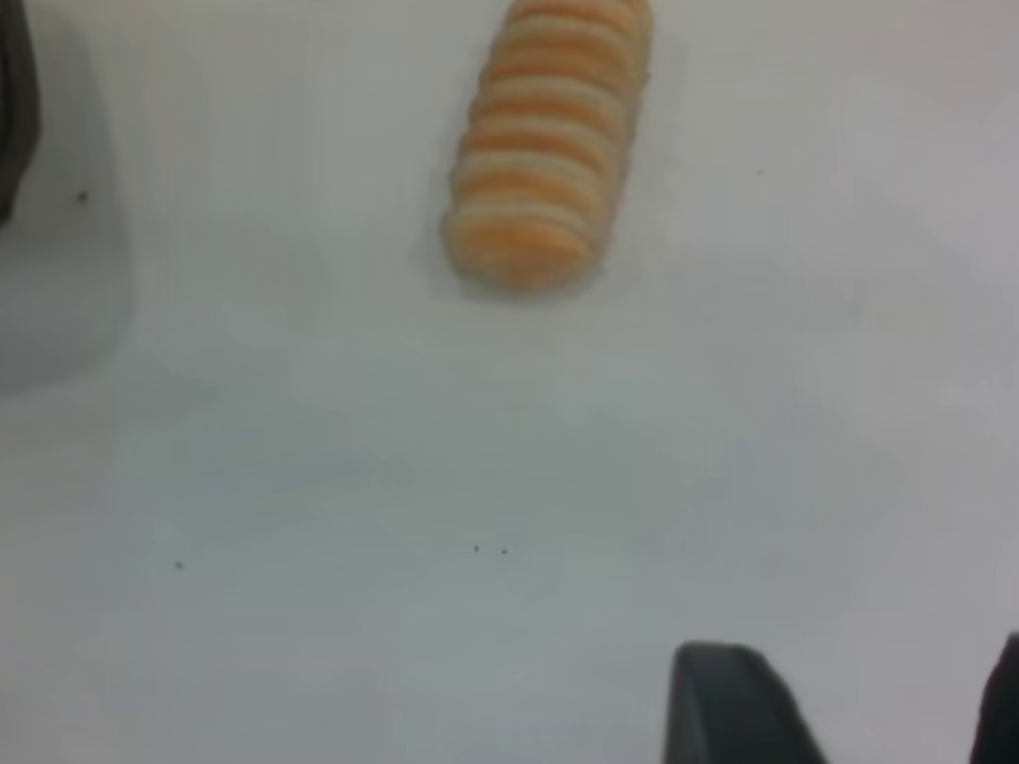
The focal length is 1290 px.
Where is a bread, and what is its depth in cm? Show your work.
Position in the image: (541, 171)
Opposite edges: (473, 107), (629, 149)
Apparent size = √((629 − 473)² + (149 − 107)²) = 162 px
Real size ≈ 6.1 cm
Depth = focal length × real size ÷ apparent size = 1290 × 6.1 ÷ 162 = 48.6 cm
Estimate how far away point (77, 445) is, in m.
0.487
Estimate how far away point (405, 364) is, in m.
0.490
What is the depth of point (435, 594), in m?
0.448
